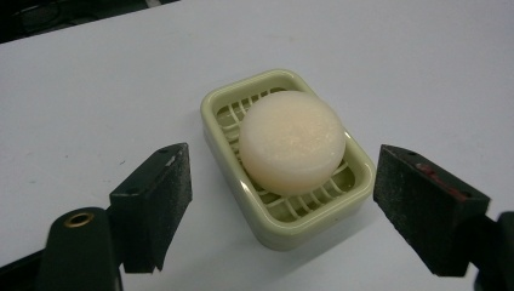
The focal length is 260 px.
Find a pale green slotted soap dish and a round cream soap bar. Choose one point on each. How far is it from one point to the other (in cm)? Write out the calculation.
Pale green slotted soap dish: pixel (224, 103), depth: about 20.2 cm
Round cream soap bar: pixel (292, 141), depth: about 15.3 cm
Gap in the image plane: about 5.4 cm
Depth gap = 20.2 - 15.3 = 4.9 cm
Straight-line distance = sqrt(gap in the image plane^2 + depth gap^2) = sqrt(5.4^2 + 4.9^2) = 7.3 cm
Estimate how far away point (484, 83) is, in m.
0.26
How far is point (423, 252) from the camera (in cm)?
7.3
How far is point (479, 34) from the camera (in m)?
0.30
